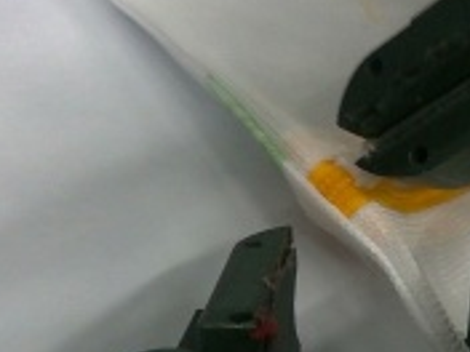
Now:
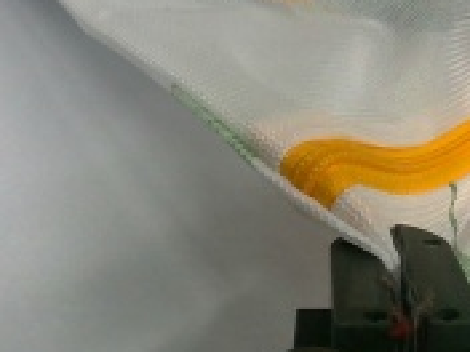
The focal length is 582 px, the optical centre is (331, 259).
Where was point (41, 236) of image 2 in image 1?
[21, 129]
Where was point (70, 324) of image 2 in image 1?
[50, 230]
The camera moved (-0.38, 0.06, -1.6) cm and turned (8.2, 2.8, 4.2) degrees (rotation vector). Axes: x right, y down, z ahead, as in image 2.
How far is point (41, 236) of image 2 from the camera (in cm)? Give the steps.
Match in image 1: (21, 129)
Lens distortion: small
With the camera's turn undone = (21, 129) rotated by (-8.2, -2.8, -4.2) degrees = (-16, 236)
Disparity in x = -16 − 41 = -57 px
Pixels from centre = -16 − 331 = -347 px
Depth = (focal length × move right − pixels from centre × move ahead) / disparity = (582 × (-0.38) − (-347) × (-1.6)) / (-57) = (-221.16 − 555.2) / (-57) = -776.36 / (-57) = 13.6 cm
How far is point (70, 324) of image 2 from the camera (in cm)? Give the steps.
Match in image 1: (50, 230)
Lens distortion: small
With the camera's turn undone = (50, 230) rotated by (-8.2, -2.8, -4.2) degrees = (14, 336)
Disparity in x = 14 − 70 = -56 px
Pixels from centre = 14 − 331 = -317 px
Depth = (focal length × move right − pixels from centre × move ahead) / disparity = (582 × (-0.38) − (-317) × (-1.6)) / (-56) = (-221.16 − 507.2) / (-56) = -728.36 / (-56) = 13.0 cm
